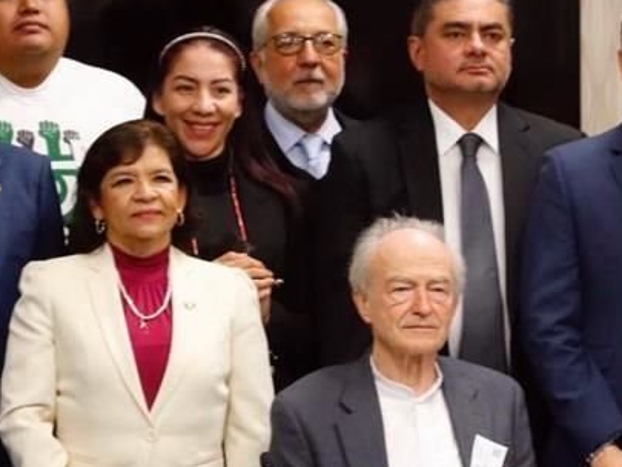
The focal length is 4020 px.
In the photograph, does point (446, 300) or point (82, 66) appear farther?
point (82, 66)

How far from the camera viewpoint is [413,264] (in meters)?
6.61

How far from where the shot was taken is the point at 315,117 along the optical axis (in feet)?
27.8

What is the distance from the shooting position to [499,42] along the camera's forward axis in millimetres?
7962

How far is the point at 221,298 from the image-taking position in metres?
7.15

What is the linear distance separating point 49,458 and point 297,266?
1.24 m

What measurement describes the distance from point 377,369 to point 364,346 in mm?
860

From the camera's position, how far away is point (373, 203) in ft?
25.4

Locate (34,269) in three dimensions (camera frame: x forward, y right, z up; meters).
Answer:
(7.09, -0.49, -0.06)

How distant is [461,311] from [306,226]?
43 cm

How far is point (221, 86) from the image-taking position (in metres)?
8.00

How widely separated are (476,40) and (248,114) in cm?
64

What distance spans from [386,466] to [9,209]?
1.22 m

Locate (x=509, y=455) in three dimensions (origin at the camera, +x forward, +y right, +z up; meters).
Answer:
(6.69, 0.33, -0.37)

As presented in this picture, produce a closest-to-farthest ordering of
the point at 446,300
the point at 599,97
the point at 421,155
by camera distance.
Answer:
the point at 446,300 < the point at 421,155 < the point at 599,97

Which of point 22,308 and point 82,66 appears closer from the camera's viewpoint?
point 22,308

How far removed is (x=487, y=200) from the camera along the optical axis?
7.82 meters

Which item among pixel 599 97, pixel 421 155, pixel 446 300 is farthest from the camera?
pixel 599 97

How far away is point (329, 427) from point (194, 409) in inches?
20.9

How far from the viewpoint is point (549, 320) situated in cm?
736

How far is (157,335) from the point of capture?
7.07 m

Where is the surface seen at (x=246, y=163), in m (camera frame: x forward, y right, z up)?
(8.10, -0.13, 0.14)

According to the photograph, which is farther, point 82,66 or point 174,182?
point 82,66
